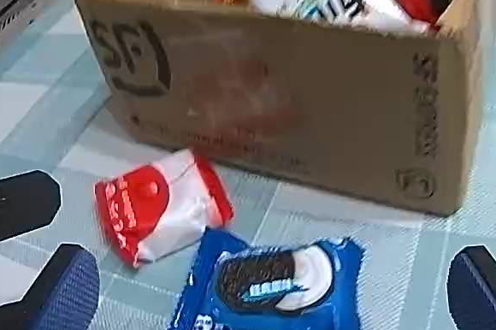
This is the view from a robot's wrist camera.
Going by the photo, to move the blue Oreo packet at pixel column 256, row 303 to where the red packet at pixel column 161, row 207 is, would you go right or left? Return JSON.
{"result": "left"}

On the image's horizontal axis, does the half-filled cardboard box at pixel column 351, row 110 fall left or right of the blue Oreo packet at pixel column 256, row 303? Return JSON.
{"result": "right"}

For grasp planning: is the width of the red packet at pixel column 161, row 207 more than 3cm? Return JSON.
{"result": true}

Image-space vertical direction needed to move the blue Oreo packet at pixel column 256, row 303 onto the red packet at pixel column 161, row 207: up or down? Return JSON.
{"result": "up"}

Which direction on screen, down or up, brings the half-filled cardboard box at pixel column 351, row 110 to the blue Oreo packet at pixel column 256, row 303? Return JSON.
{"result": "down"}

